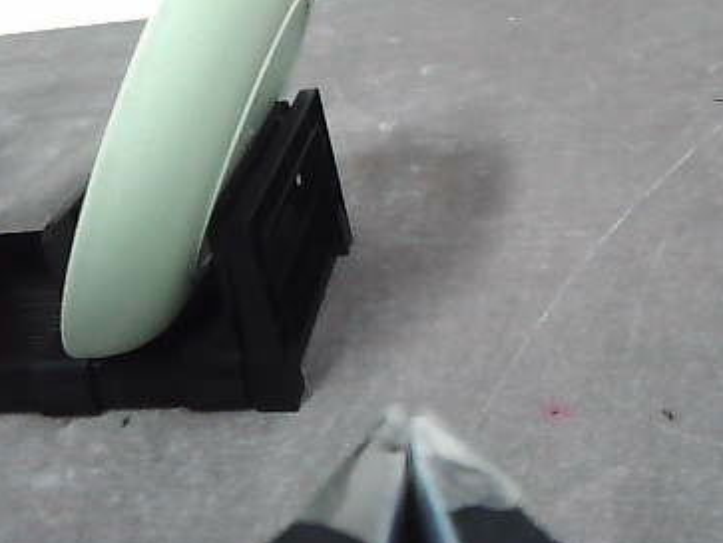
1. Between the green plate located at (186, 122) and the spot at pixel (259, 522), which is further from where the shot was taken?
the spot at pixel (259, 522)
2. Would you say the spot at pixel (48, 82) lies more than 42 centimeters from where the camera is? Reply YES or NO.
YES
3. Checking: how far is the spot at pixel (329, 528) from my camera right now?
0.094 meters
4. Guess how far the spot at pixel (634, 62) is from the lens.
0.539 meters
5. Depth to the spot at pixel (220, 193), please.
0.287 meters
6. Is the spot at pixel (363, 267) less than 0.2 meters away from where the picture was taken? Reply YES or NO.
NO
